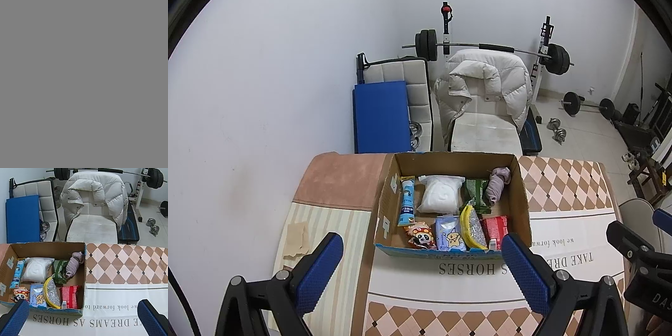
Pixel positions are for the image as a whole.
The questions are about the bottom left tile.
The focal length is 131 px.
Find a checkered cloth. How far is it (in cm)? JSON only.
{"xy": [126, 265], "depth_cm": 55.3}
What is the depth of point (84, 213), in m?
1.167
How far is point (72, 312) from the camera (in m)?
0.393
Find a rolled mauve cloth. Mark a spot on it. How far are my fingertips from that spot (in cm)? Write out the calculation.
Where the fingertips would meet: pixel (84, 298), depth ≈ 12.9 cm
Rolled mauve cloth: pixel (74, 264), depth ≈ 49.8 cm
Forward = object depth - fingertip depth = 49.8 - 12.9 = 36.9 cm
Right of the fingertips ≈ -3.3 cm
Down from the fingertips ≈ -3.0 cm
Straight-line distance = √(forward² + right² + down²) = √(36.9² + (-3.3)² + (-3.0)²) = 37.2 cm
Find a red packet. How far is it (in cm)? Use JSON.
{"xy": [70, 295], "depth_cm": 44.1}
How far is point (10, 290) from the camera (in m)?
0.489
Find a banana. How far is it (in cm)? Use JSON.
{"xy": [47, 294], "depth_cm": 42.8}
